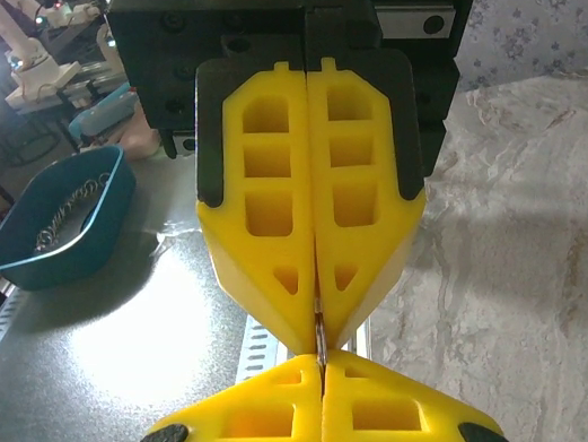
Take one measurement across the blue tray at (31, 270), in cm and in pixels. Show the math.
Real size ~ 25.1 cm
Opposite edges: (22, 287), (119, 148)
Size in pixels = sqrt((119 - 22)**2 + (287 - 148)**2) = 169 px
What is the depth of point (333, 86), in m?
0.10
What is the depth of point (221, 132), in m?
0.10
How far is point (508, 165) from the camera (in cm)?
52.8
